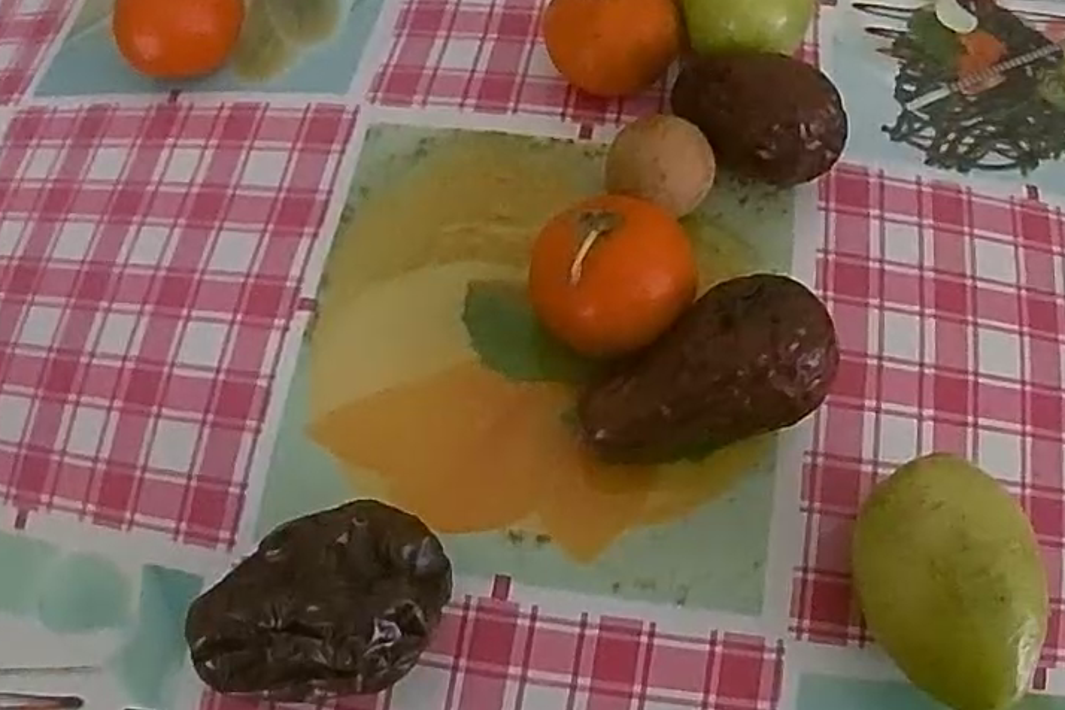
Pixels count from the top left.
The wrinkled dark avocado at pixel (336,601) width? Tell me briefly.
It measures about 0.034 m.
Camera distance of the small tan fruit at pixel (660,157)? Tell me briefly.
0.199 m from the camera.
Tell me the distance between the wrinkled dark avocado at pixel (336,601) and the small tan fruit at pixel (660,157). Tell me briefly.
About 0.119 m apart.
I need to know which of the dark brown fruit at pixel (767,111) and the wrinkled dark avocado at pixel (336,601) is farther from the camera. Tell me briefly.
The dark brown fruit is deeper.
